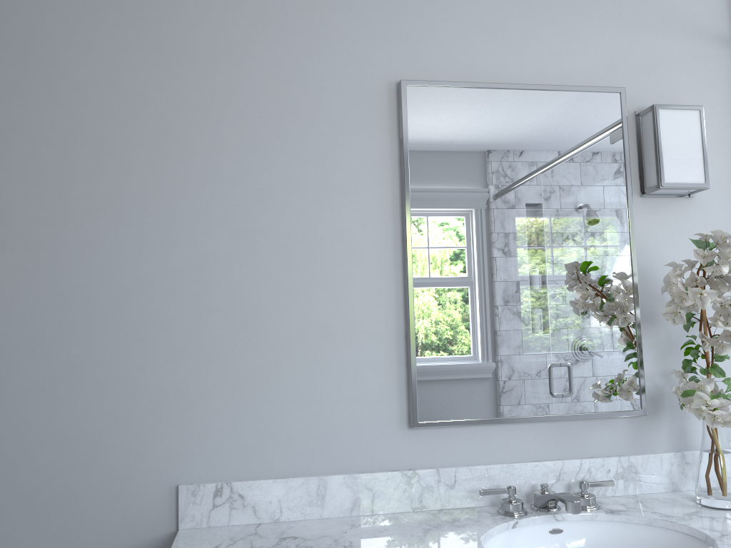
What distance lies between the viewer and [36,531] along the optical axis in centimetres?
157

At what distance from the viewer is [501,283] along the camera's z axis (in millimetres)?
1795

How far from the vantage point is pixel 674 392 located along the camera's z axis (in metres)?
1.73

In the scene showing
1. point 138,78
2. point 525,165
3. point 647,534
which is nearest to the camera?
point 647,534

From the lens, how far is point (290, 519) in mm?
1652

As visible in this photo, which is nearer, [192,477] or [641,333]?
[192,477]

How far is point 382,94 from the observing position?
1.82 meters

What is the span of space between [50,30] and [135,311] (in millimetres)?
786

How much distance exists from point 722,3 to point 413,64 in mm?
1049

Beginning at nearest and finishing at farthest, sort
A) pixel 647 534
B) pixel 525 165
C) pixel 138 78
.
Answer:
pixel 647 534, pixel 138 78, pixel 525 165

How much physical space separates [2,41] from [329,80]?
0.87m

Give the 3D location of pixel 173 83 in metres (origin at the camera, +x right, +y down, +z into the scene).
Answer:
(-0.52, -0.52, 1.73)

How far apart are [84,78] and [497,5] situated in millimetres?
1202

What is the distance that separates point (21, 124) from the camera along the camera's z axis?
1656 millimetres

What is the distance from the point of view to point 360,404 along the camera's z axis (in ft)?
5.67

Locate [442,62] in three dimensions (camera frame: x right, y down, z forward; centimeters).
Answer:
(22, -62, 186)

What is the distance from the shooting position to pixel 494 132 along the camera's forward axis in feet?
6.02

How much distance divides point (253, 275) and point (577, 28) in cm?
124

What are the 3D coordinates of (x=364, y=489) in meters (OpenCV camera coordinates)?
(0.00, 0.57, 1.69)

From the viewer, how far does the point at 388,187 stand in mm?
1796

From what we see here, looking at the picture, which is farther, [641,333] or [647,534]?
[641,333]

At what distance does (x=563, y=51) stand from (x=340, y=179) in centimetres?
80

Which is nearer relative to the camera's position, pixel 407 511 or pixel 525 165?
pixel 407 511
